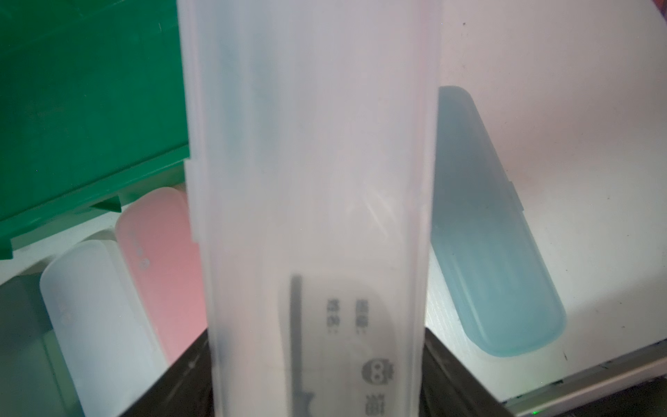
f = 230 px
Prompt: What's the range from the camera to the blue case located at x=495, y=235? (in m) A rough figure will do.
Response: ~0.22m

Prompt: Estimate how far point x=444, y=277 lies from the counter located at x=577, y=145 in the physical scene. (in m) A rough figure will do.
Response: ~0.17m

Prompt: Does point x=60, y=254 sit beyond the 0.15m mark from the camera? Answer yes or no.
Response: yes

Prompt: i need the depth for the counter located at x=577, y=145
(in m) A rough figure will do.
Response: ~0.22m

